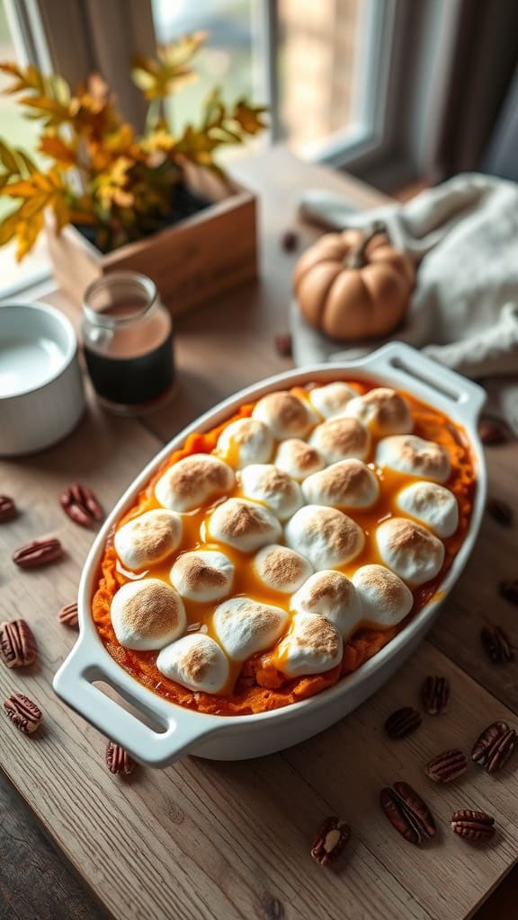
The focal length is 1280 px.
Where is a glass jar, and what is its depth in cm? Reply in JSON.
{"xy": [127, 343], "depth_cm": 97.1}
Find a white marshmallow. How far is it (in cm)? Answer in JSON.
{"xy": [193, 482], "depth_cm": 84.1}
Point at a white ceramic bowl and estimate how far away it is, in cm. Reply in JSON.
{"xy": [300, 714], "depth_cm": 76.7}
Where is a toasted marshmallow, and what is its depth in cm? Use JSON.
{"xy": [325, 536], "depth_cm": 81.8}
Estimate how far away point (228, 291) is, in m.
1.116
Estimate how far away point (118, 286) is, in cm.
97.8
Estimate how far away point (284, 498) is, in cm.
84.0
